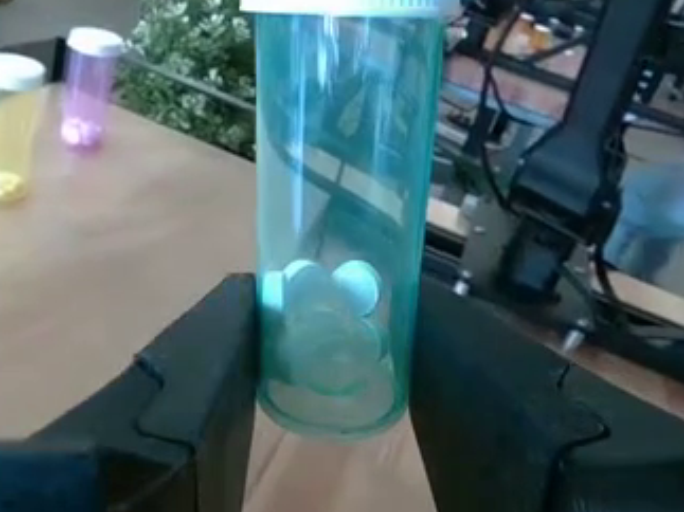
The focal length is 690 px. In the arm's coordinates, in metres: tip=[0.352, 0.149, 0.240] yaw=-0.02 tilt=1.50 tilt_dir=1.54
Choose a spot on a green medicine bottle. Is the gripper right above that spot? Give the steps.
Green medicine bottle: pixel (337, 185)
Going straight down, the gripper lands: below the picture
Gap right in the picture ≈ -0.009 m
Gap up in the picture ≈ -0.014 m, after correcting for the viewing angle (in raw pixels, the point is above the landing spot)
Picture right, in the arm's axes = (cos(yaw), sin(yaw)) = (cos(-0.02), sin(-0.02)) = (1.000, -0.020)
Picture up, in the arm's axes = (-sin(yaw), cos(yaw)) = (0.020, 1.000)
Move = gap right · picture right + gap up · picture up = -0.009 · (1.000, -0.020) + (-0.014) · (0.020, 1.000) = (-0.009, -0.014) m
Goal = tip + move = (0.352, 0.149) + (-0.009, -0.014) = (0.343, 0.135) m
Length of the move = √((-0.009)² + (-0.014)²) = 0.017 m
Lined up (within 0.02 m)? 0.017 < 0.02, so yes
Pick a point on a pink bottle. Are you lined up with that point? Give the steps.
Pink bottle: pixel (90, 87)
Going straight down, the gripper lands: below the picture
Gap right in the picture ≈ -0.098 m
Gap up in the picture ≈ 0.257 m
Picture right, in the arm's axes = (cos(yaw), sin(yaw)) = (cos(-0.02), sin(-0.02)) = (1.000, -0.020)
Picture up, in the arm's axes = (-sin(yaw), cos(yaw)) = (0.020, 1.000)
Move = gap right · picture right + gap up · picture up = -0.098 · (1.000, -0.020) + 0.257 · (0.020, 1.000) = (-0.093, 0.259) m
Goal = tip + move = (0.352, 0.149) + (-0.093, 0.259) = (0.259, 0.408) m
Length of the move = √((-0.093)² + 0.259²) = 0.275 m
Lined up (within 0.02 m)? 0.275 ≥ 0.02, so no
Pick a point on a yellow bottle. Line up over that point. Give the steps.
Yellow bottle: pixel (7, 123)
Going straight down, the gripper lands: below the picture
Gap right in the picture ≈ -0.115 m
Gap up in the picture ≈ 0.186 m
Picture right, in the arm's axes = (cos(yaw), sin(yaw)) = (cos(-0.02), sin(-0.02)) = (1.000, -0.020)
Picture up, in the arm's axes = (-sin(yaw), cos(yaw)) = (0.020, 1.000)
Move = gap right · picture right + gap up · picture up = -0.115 · (1.000, -0.020) + 0.186 · (0.020, 1.000) = (-0.111, 0.188) m
Goal = tip + move = (0.352, 0.149) + (-0.111, 0.188) = (0.241, 0.337) m
Length of the move = √((-0.111)² + 0.188²) = 0.218 m
Lined up before the move (within 0.02 m)? 0.218 ≥ 0.02, so no
